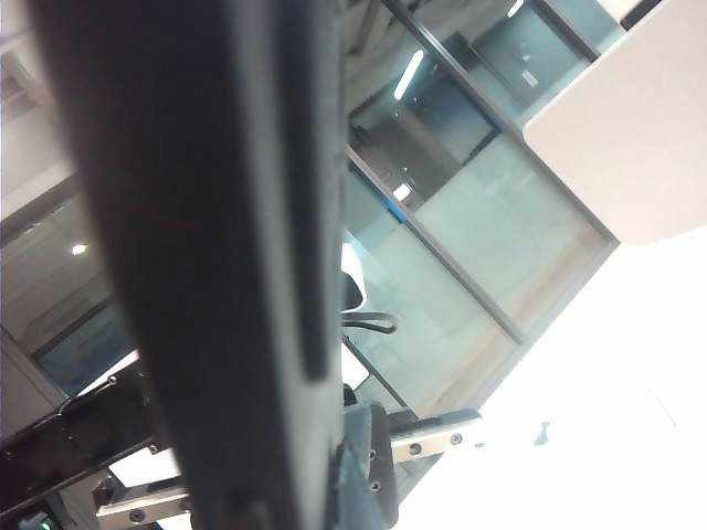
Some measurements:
the spot at pixel (175, 496) depth - 22 cm.
farther item, the spot at pixel (425, 27) vs the spot at pixel (656, 281) - The spot at pixel (425, 27).
Euclidean the spot at pixel (574, 363)–the spot at pixel (93, 327) - 273 cm.
true distance the spot at pixel (656, 281) to the spot at pixel (502, 85) - 287 cm.
the spot at pixel (93, 327) observed depth - 283 cm.
